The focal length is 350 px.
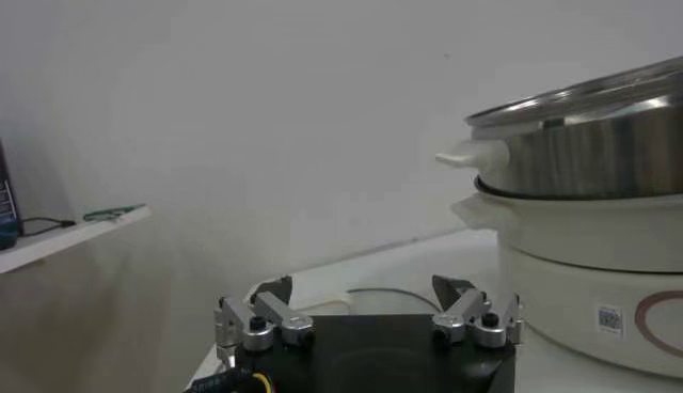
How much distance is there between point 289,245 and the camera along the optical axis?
0.71 meters

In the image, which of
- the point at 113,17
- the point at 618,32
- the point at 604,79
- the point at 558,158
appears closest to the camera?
the point at 558,158

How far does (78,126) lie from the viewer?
2.256ft

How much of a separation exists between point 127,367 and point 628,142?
3.194 feet

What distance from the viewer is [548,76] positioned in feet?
2.04

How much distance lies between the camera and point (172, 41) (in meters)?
0.65

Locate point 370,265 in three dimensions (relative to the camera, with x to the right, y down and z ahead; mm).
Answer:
(47, 118, 635)

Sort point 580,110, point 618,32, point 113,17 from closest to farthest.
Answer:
point 580,110 → point 618,32 → point 113,17

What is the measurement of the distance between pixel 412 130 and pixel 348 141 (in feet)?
0.40

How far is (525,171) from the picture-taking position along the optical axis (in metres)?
0.28

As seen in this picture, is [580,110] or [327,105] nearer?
[580,110]

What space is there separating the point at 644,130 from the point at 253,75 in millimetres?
593

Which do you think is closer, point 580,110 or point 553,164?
point 580,110

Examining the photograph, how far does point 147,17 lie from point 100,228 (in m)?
0.41

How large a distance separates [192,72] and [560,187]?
25.21 inches

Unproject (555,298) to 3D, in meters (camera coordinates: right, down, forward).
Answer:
(0.177, 0.083, 0.292)

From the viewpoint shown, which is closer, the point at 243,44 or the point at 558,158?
the point at 558,158

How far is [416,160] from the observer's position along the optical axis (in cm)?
66.5

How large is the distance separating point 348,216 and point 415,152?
17.8 cm

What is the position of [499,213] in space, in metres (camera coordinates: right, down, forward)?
(0.137, 0.012, 0.309)

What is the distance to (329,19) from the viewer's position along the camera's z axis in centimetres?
62.4

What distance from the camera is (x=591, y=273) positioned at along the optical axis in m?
0.26

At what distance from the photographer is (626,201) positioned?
8.89 inches
